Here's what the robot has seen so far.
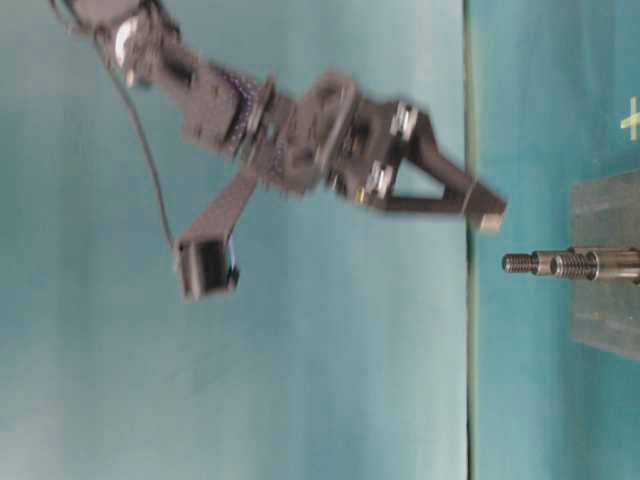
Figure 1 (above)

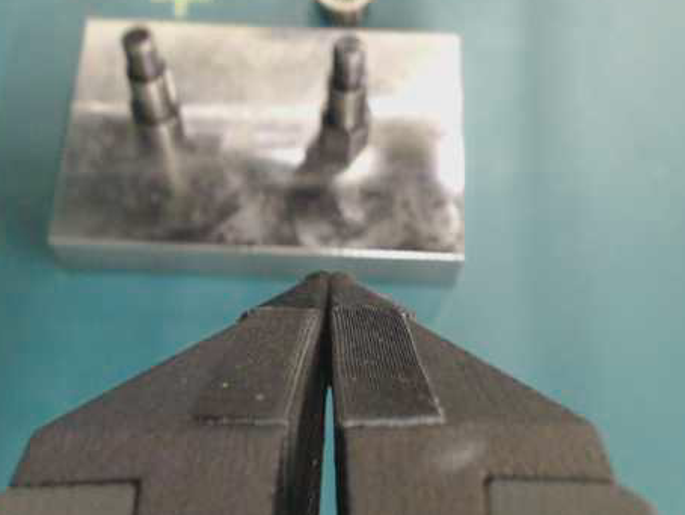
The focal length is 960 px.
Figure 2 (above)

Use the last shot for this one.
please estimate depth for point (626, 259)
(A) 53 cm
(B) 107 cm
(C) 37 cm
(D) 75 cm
C
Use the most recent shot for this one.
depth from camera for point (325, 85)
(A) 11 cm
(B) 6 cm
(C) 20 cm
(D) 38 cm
D
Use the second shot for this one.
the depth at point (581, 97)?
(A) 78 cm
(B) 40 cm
B
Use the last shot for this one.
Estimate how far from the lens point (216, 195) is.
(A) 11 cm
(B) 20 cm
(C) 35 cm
C
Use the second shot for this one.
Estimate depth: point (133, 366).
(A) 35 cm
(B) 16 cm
A
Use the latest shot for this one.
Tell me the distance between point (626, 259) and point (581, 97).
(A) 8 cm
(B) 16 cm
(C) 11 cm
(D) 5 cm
A
